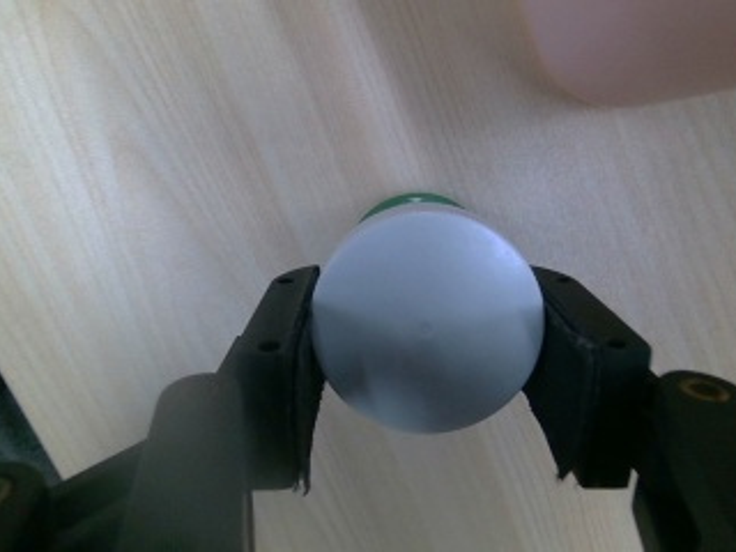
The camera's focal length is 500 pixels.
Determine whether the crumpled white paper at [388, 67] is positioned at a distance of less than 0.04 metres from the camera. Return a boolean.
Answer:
No crumpled white paper in view, so I can't say.
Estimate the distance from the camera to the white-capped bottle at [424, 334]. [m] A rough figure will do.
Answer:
Approx. 0.08 metres
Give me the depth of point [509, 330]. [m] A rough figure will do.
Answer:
Approx. 0.08 metres
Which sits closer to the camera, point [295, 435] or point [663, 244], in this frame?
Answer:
Point [295, 435]
